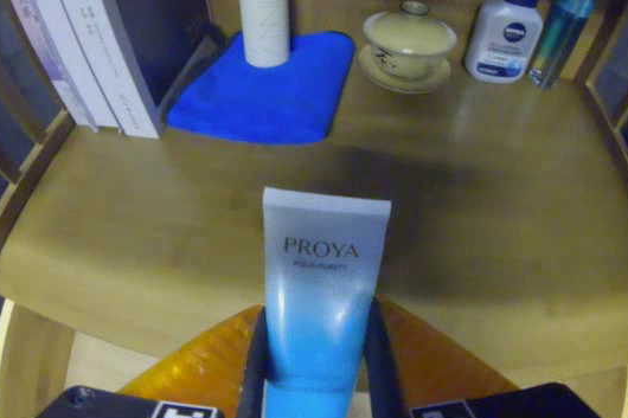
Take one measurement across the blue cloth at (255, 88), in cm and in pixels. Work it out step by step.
Actual size: about 12.6 cm
Edge pixels: (186, 88), (341, 88)
Size in the image = 341 - 186 = 155 px
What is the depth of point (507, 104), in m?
0.308
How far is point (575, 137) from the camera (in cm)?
28.2
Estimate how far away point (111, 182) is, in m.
0.247
